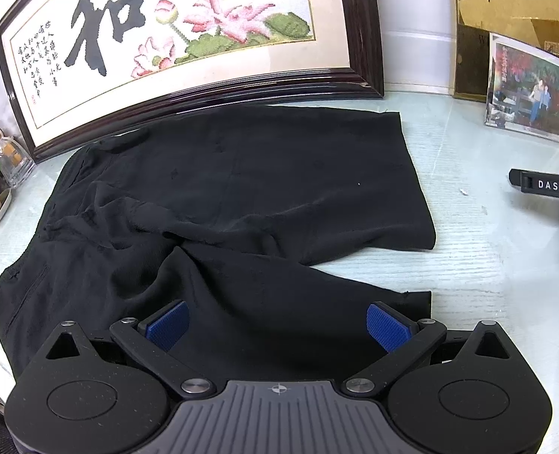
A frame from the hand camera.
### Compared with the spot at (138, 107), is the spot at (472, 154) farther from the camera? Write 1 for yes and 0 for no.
0

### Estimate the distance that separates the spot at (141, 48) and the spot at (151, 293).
Between the spot at (141, 48) and the spot at (151, 293), the distance is 430 millimetres.

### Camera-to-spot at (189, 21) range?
The spot at (189, 21) sits 342 millimetres from the camera.

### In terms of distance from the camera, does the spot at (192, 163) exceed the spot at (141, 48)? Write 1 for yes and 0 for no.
0

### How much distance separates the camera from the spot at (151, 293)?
The depth of the spot at (151, 293) is 213 millimetres.

